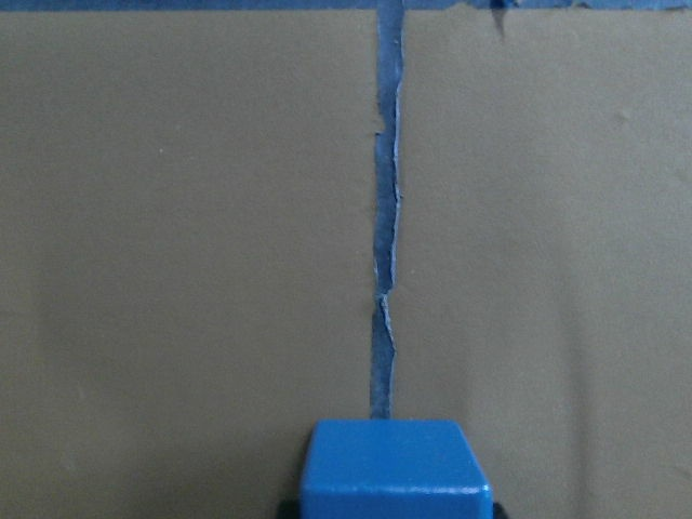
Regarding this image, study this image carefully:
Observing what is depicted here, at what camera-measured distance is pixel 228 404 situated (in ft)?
0.593

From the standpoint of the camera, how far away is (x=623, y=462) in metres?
0.176

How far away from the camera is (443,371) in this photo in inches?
6.99

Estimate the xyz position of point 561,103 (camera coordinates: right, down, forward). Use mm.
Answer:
(74, -54, 173)

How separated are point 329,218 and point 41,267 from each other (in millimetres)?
106

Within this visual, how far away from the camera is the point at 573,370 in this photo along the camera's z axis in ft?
0.577

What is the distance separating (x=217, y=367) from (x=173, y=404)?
0.85 inches

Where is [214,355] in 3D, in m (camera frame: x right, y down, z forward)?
(-0.048, 0.035, 0.180)

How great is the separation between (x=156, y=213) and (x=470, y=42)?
0.126m

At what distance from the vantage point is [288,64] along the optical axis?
176 millimetres

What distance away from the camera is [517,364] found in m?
0.177

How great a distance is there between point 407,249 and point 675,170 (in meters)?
0.096

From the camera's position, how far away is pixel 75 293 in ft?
0.595

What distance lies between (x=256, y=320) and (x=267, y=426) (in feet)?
0.127

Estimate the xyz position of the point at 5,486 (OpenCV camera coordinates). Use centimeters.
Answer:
(-12.7, 8.5, 18.5)

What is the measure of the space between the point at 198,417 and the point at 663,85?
0.660 ft

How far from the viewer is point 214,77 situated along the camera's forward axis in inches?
6.97

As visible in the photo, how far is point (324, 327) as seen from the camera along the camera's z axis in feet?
0.586
